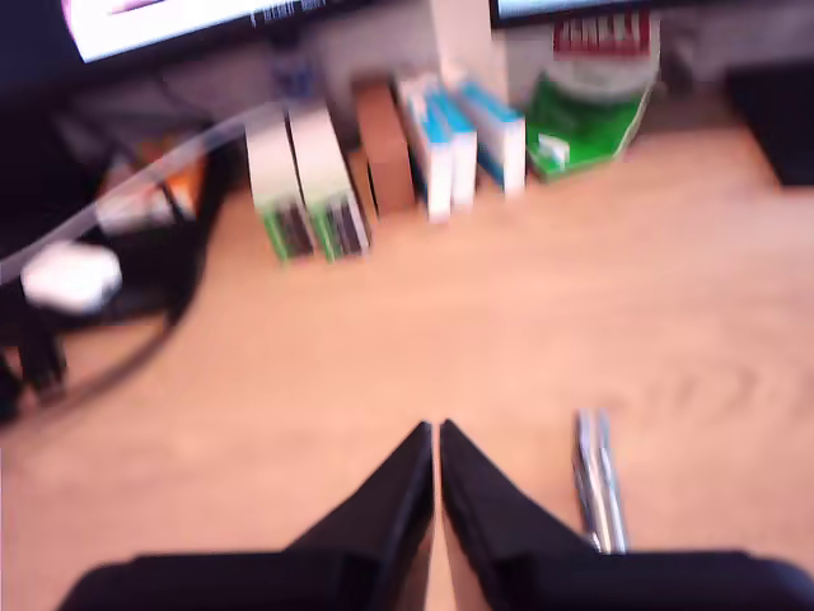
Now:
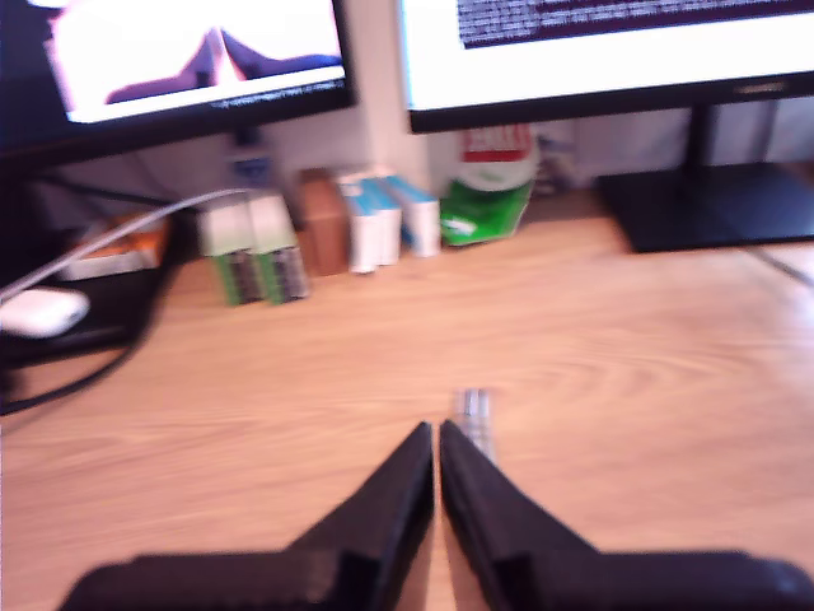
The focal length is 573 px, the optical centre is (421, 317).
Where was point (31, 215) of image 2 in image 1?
[48, 156]
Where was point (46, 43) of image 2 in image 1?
out of view
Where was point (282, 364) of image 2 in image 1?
[346, 351]
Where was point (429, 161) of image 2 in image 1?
[508, 56]
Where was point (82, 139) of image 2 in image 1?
[85, 70]
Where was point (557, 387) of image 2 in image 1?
[694, 401]
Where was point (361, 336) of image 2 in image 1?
[436, 312]
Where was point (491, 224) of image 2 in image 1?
[593, 147]
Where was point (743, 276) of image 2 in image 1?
out of view
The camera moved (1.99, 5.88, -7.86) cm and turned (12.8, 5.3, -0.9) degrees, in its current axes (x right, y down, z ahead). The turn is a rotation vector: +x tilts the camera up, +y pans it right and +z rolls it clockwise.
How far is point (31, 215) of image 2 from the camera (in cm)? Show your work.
Same point in image 1: (48, 156)
Lens distortion: small
With the camera's turn undone = (48, 156) rotated by (-12.8, -5.3, 0.9) degrees = (-14, 276)
Shift in y = 276 - 215 = 61 px
Pixels from centre = 276 - 317 = -41 px
Depth = (focal length · move down - pixels from centre · move ahead) / shift = (573 · 5.88 - (-41) · (-7.86)) / 61 = (3369.24 - 322.26) / 61 = 3046.98 / 61 = 50.0 cm
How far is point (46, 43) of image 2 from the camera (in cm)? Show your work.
Same point in image 1: out of view, so can't triangulate
Depth ≈ 39.4 cm
